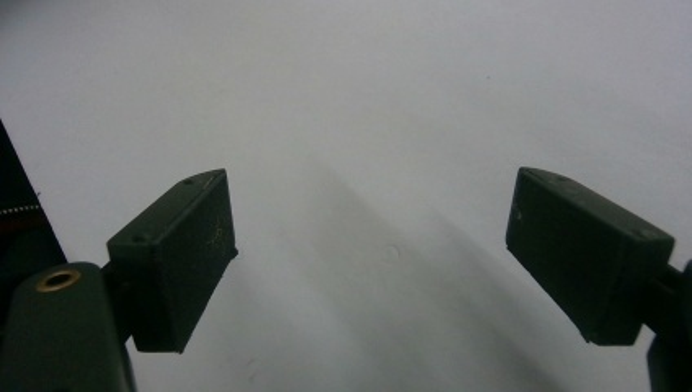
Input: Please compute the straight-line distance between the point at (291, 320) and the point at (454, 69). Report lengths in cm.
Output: Just about 12.7 cm.
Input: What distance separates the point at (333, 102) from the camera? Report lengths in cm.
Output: About 16.5 cm from the camera.
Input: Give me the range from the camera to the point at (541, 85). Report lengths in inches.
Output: Somewhere near 5.8 in.
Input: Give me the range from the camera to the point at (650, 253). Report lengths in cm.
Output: I'd say 6.3 cm.
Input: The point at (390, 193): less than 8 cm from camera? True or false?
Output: false
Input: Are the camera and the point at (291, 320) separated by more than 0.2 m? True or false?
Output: false
